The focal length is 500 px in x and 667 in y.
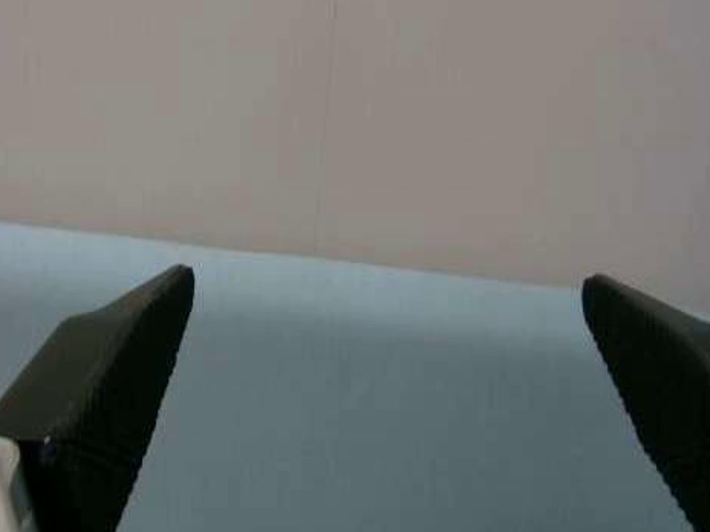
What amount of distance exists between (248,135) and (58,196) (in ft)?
0.749

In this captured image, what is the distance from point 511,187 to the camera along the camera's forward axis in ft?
2.187

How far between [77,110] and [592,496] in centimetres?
71.1

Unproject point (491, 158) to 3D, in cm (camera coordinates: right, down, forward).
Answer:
(17.7, -10.5, 65.4)

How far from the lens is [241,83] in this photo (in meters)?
0.586

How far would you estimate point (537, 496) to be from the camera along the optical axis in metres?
0.610

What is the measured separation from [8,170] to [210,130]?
0.755ft

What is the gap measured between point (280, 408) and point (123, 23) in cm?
36.2

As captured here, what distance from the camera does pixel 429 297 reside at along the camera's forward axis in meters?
0.583

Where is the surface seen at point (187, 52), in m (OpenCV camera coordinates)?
(-0.191, -0.182, 0.566)

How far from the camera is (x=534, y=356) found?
0.590 metres

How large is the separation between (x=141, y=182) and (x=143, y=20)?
0.137 metres

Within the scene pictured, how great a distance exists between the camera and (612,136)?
667 mm

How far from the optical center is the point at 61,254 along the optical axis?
51.6cm

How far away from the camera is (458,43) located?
612mm

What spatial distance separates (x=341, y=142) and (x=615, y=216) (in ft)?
1.283

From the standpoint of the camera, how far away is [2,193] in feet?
1.855

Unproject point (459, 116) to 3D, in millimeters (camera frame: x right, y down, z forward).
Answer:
(131, -141, 635)
